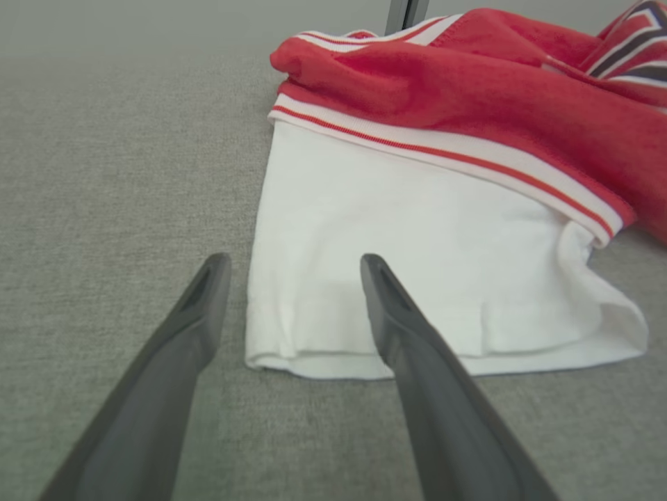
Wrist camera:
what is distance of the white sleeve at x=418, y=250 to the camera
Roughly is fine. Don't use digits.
one hundred thirty-one millimetres

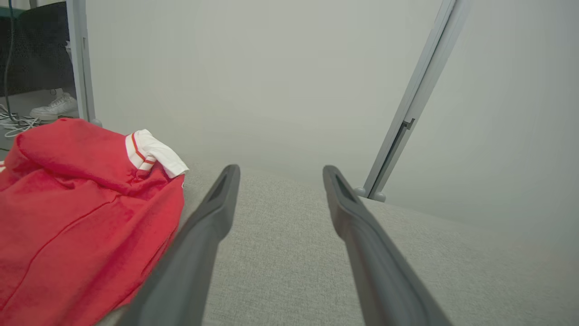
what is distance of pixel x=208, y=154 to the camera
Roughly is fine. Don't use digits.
seven hundred sixty-one millimetres

